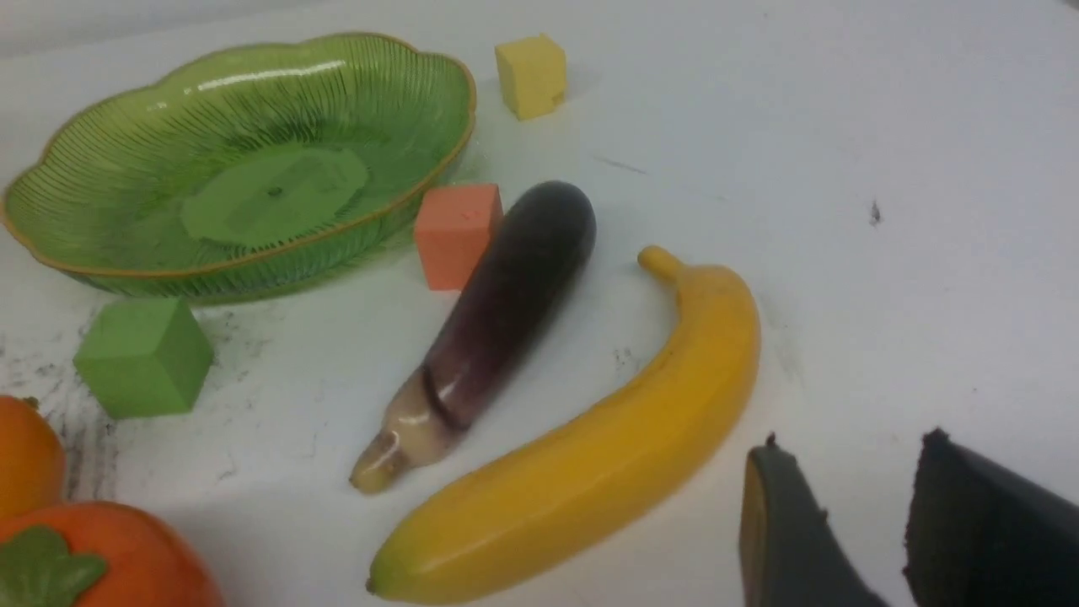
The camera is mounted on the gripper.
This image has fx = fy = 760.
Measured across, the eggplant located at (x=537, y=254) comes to 3.4 cm.
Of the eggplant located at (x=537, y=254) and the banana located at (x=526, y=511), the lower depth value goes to the banana.
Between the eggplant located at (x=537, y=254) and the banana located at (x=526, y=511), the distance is 12.3 cm.
